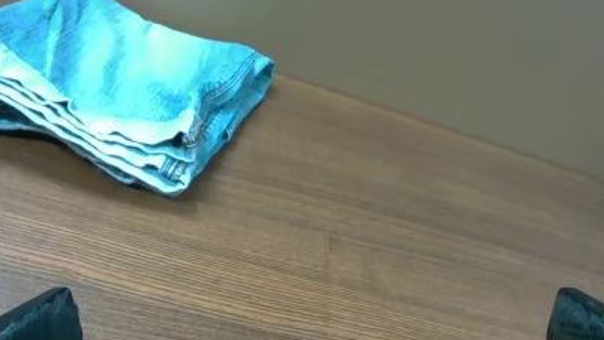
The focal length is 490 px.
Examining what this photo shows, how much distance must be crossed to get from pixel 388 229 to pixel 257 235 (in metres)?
0.123

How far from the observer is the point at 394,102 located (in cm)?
62.3

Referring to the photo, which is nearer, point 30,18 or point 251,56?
point 30,18

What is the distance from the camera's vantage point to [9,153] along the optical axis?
35.0 cm

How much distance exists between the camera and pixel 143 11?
0.570 meters

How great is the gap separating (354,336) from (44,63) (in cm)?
30.3

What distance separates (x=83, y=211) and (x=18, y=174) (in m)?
0.054

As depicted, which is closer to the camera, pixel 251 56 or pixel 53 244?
pixel 53 244

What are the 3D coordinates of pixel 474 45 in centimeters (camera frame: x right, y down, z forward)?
(20.8, -15.0, 56.9)

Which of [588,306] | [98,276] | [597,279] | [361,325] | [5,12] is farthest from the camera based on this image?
[597,279]

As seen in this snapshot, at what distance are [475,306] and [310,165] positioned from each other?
189 millimetres

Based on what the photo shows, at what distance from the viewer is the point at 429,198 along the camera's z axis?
1.601 feet

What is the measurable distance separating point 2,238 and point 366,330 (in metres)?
0.231

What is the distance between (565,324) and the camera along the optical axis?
0.089 metres

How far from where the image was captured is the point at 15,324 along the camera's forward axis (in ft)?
0.264

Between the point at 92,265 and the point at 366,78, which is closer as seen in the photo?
the point at 92,265

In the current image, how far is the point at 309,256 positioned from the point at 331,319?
0.055m

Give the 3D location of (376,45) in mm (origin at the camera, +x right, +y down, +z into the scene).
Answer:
(91, -150, 577)

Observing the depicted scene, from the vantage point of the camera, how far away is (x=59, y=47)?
1.325 feet

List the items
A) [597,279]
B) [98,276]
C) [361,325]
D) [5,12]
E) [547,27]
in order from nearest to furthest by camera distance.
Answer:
[98,276] → [361,325] → [5,12] → [597,279] → [547,27]

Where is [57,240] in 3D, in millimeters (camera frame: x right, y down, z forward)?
(-149, 43, 305)

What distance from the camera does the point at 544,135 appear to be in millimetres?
639

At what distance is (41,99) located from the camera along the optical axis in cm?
33.2
